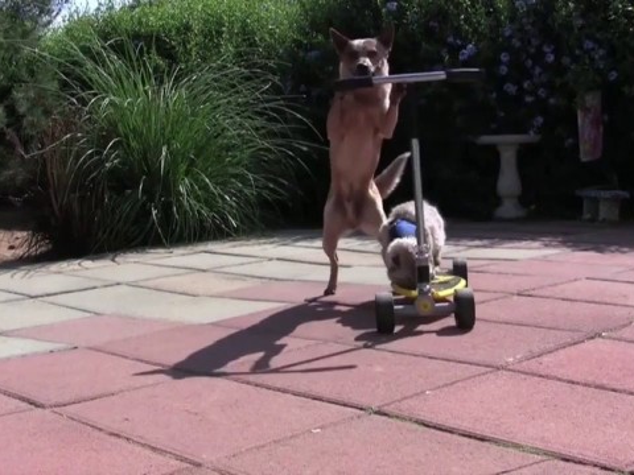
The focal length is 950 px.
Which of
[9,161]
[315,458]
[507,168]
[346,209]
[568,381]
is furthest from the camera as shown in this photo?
[9,161]

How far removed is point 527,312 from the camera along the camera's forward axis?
536cm

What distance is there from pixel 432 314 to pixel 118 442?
202 centimetres

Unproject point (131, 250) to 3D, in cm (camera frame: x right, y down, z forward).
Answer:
(-181, 12, 930)

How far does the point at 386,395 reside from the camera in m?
3.92

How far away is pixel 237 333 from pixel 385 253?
954mm

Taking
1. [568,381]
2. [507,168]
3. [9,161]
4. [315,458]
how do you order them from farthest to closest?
[9,161], [507,168], [568,381], [315,458]

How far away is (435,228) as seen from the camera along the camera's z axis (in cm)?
571

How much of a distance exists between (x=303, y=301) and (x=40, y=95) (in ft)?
25.1

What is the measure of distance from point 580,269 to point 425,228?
1858mm

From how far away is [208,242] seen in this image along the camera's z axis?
9652 mm

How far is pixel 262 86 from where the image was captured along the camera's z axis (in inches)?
436

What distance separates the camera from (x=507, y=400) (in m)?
3.76

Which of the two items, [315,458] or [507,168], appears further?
[507,168]

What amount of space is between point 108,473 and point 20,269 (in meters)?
5.52

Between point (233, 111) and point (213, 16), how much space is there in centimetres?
312

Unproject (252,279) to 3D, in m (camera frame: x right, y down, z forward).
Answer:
(-0.49, 0.32, 7.23)

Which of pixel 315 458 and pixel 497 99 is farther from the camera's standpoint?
pixel 497 99

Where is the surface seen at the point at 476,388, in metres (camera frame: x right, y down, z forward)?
(0.67, 0.63, 3.94)

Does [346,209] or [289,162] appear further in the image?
[289,162]

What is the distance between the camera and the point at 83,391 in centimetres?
426

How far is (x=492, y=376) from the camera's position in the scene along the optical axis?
4.10 metres

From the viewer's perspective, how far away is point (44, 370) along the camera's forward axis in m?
4.70
